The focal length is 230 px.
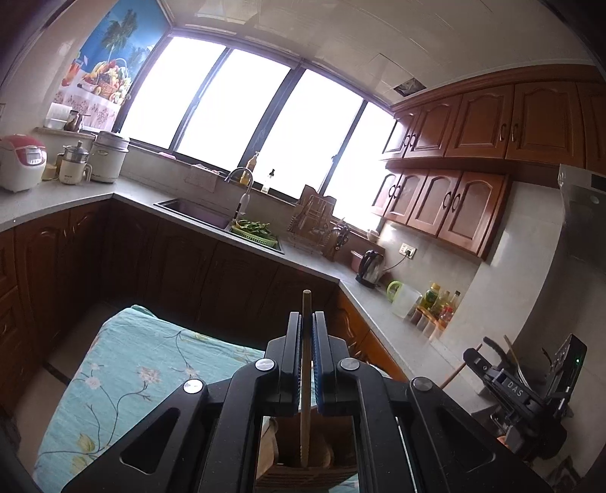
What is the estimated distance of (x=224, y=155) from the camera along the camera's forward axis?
165.7 centimetres

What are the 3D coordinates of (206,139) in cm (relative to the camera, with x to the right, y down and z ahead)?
(-78.3, -98.1, 161.6)

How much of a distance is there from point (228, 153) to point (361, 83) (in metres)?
1.198

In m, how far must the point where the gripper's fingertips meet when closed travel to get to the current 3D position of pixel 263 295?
1.073

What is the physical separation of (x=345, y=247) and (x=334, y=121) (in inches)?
38.98

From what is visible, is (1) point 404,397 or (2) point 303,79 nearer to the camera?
(1) point 404,397

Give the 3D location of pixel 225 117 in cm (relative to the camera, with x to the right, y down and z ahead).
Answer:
(-63.3, -115.5, 158.1)

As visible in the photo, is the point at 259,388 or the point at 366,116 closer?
the point at 259,388

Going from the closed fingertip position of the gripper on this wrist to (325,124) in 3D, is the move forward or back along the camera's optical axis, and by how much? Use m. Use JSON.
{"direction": "forward", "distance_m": 1.481}

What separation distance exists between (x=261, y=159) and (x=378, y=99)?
1092mm

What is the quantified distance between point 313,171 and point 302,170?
82 millimetres

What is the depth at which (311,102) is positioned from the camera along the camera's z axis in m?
1.567

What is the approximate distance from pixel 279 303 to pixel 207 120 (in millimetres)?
1564

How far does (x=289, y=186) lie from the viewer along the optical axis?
67.20 inches

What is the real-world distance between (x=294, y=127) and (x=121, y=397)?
1859 mm

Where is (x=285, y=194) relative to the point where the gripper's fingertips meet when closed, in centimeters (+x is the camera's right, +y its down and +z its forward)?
(-13.9, -52.3, 153.9)

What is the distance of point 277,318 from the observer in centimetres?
121.4

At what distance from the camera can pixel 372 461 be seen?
38 mm

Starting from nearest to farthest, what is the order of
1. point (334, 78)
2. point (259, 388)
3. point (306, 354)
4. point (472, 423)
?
point (472, 423) < point (259, 388) < point (306, 354) < point (334, 78)

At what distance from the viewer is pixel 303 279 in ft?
3.851

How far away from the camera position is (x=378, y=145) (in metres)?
1.647

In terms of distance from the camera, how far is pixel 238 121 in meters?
1.597

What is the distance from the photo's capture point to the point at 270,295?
3.872ft

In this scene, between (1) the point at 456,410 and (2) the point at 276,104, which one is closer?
(1) the point at 456,410

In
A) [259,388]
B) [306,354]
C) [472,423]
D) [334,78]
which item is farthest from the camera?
[334,78]

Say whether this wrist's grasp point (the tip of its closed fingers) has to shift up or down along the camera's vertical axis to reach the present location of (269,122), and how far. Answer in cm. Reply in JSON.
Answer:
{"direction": "up", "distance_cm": 109.6}

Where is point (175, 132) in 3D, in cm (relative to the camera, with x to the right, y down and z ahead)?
(-104.4, -104.2, 150.9)
